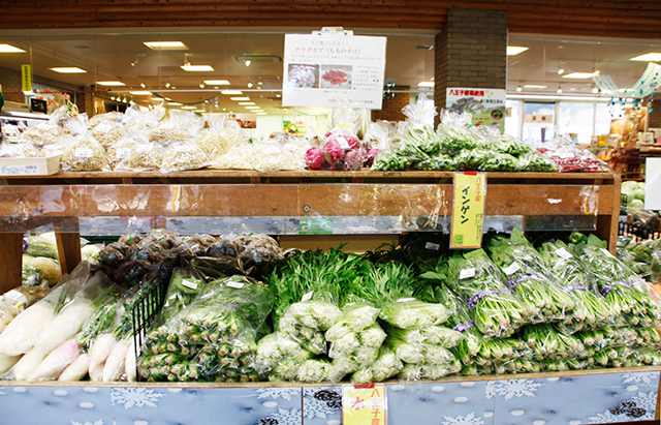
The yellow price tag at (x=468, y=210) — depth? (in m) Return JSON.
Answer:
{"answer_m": 1.25}
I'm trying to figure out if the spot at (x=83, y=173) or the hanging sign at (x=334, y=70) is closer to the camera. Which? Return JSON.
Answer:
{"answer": "spot at (x=83, y=173)"}
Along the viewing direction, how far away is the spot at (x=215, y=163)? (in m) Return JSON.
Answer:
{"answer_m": 1.28}
